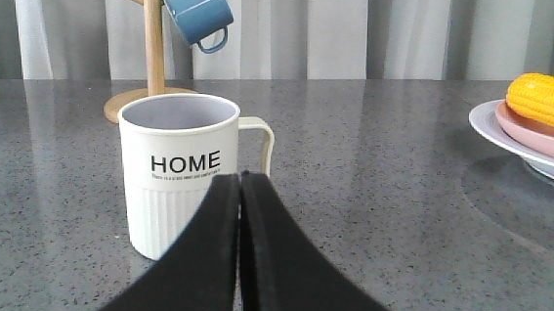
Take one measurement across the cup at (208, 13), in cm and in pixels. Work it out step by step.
True size ≈ 6.5 cm
Opposite edges: (179, 28), (227, 4)
Apparent size = √((227 - 179)² + (28 - 4)²) = 54 px
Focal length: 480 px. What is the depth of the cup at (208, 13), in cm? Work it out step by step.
Depth = focal length · true size / apparent size = 480 · 6.5 / 54 = 57.8 cm
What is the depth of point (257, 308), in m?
0.067
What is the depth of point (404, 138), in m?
0.533
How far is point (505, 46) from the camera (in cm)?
75.7
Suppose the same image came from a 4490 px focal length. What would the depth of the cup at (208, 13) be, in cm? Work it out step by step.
Depth = focal length · true size / apparent size = 4490 · 6.5 / 54 = 540.5 cm
